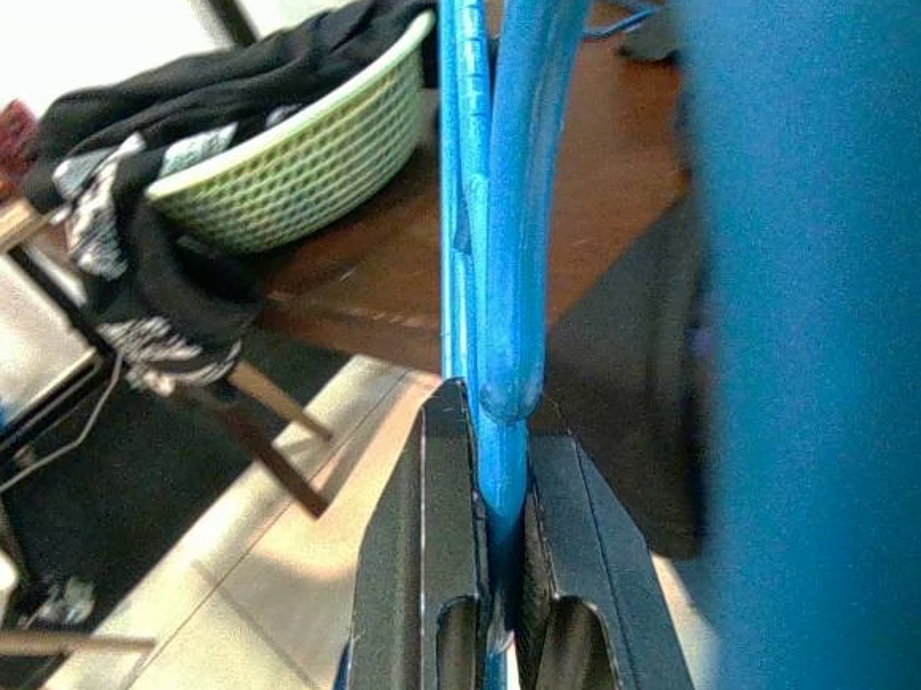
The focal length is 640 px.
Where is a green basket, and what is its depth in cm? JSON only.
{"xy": [268, 191], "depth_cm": 38.9}
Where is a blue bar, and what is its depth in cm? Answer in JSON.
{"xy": [813, 37], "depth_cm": 4.9}
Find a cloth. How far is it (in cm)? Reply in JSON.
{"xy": [134, 135], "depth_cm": 40.4}
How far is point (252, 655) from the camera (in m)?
0.96
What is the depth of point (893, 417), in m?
0.05
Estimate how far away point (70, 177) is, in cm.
38.8
